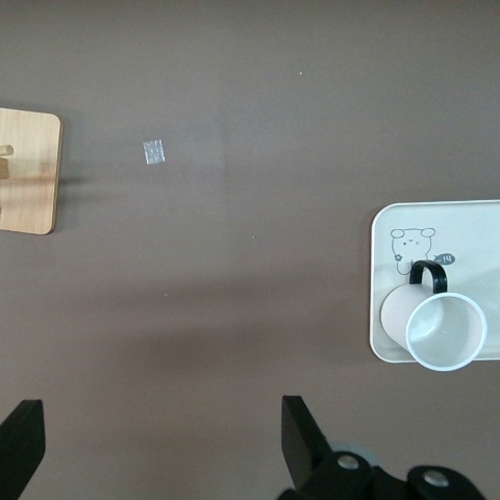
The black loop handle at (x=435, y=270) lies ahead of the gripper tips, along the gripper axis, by 12.5 in.
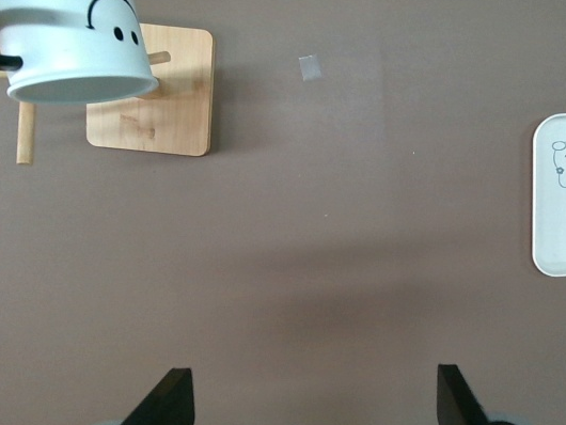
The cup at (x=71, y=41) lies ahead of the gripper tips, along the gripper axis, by 4.3 in.
